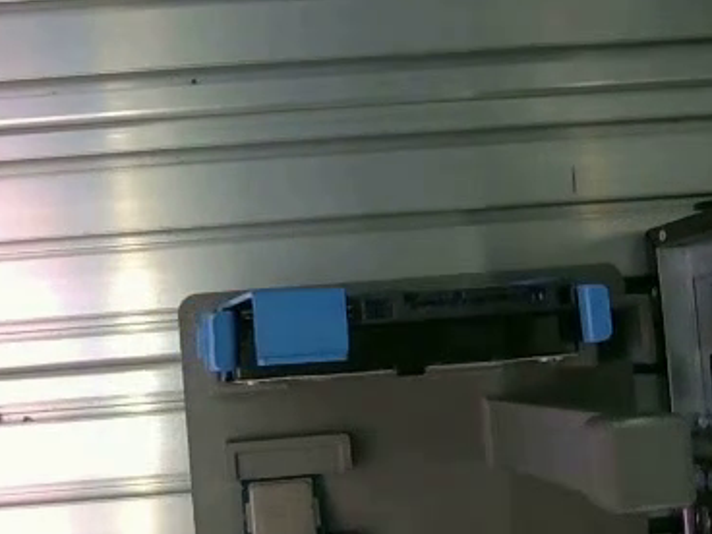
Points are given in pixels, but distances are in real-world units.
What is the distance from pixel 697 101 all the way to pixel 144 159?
11.10 inches

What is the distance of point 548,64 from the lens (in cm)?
41.0

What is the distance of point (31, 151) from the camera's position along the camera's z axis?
1.209 ft

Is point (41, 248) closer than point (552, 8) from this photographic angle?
Yes

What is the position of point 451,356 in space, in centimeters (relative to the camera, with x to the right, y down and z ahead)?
(2.7, 2.6, 22.5)

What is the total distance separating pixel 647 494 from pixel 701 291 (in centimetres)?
17.4

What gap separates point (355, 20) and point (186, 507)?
0.26 meters

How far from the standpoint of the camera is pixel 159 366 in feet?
1.19

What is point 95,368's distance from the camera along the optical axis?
1.179 ft

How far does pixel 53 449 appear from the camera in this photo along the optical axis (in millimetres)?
352

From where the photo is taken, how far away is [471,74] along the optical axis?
404 mm

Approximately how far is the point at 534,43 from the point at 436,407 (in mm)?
191

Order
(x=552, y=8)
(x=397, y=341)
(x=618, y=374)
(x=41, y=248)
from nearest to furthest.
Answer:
(x=397, y=341) → (x=41, y=248) → (x=618, y=374) → (x=552, y=8)

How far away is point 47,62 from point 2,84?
2.5 cm

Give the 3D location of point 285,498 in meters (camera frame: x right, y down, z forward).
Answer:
(-0.033, 0.107, 0.348)

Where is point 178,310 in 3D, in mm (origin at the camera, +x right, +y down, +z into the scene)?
(-85, 21, 362)

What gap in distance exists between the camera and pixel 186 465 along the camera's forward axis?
1.179ft

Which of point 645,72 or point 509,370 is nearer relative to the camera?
point 509,370

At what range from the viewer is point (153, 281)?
0.37 meters

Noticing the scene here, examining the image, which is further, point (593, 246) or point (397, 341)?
point (593, 246)

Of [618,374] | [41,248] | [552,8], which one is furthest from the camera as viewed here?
[552,8]

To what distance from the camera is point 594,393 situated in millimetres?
386

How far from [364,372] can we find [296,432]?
0.15 metres
